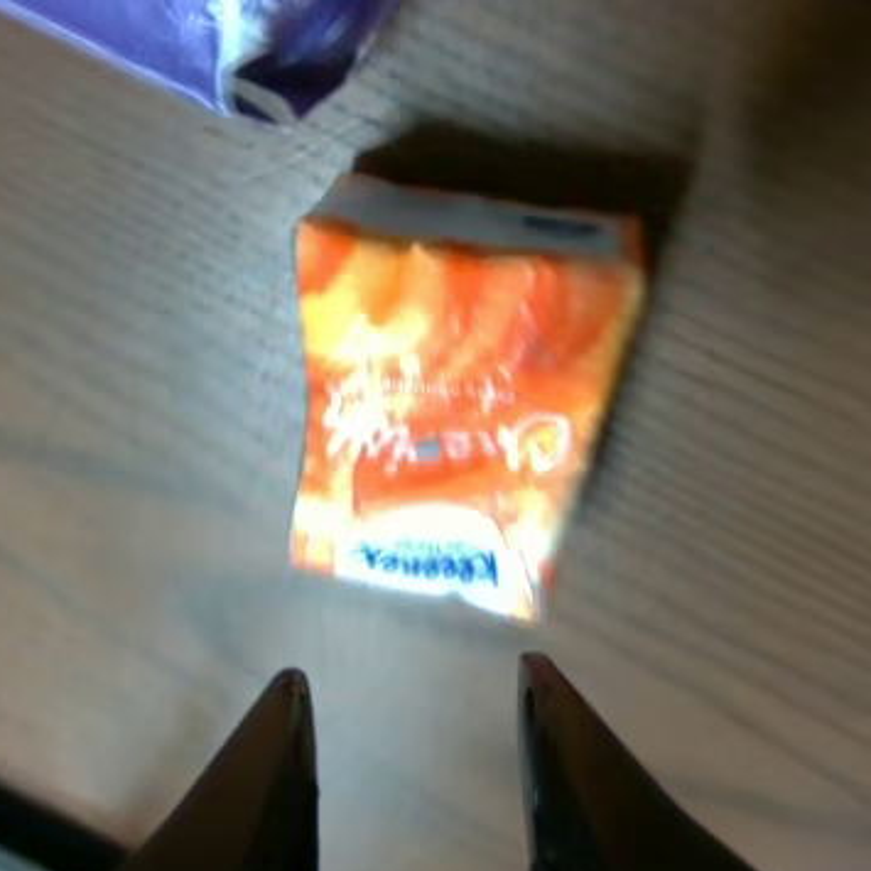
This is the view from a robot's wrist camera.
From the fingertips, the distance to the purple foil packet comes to 7.7cm.
